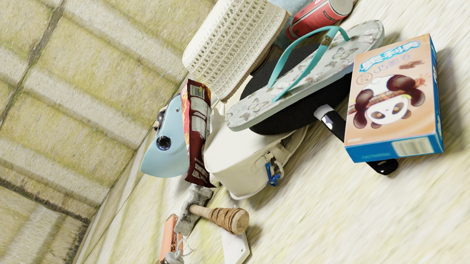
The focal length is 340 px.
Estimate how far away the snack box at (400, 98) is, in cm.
37.5
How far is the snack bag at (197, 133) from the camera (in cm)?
67.4
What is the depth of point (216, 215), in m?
0.626
